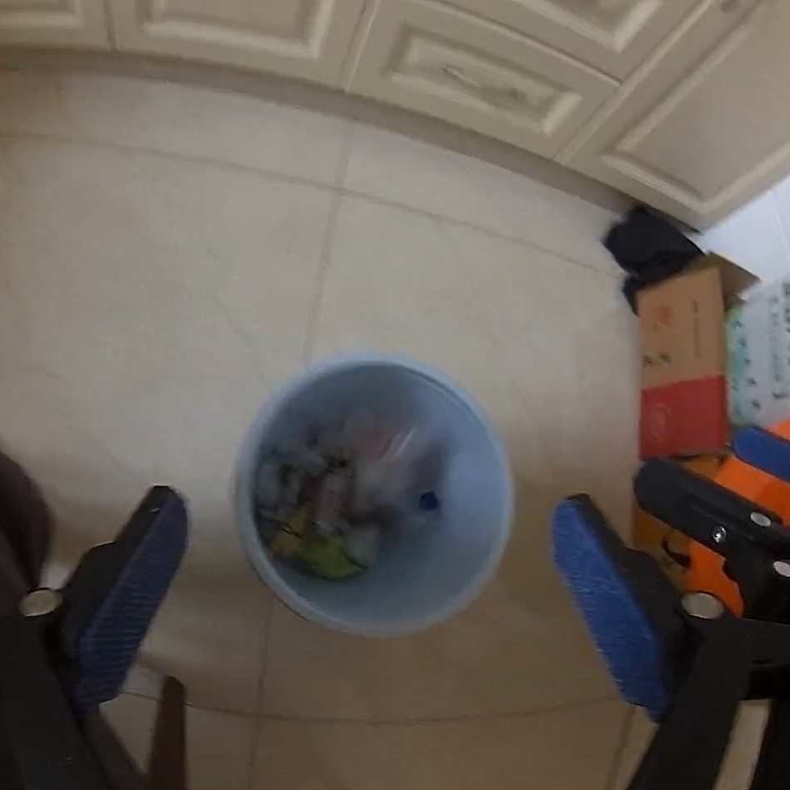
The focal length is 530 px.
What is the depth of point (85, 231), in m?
0.657
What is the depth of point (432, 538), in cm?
54.1
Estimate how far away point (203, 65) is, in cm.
71.8
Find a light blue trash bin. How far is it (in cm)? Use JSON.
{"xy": [428, 573], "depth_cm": 50.0}
